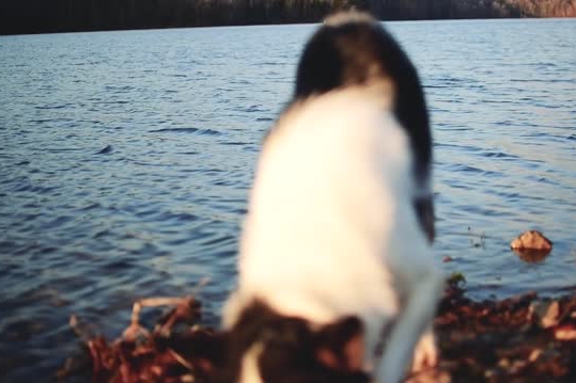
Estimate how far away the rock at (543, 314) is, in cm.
558.6
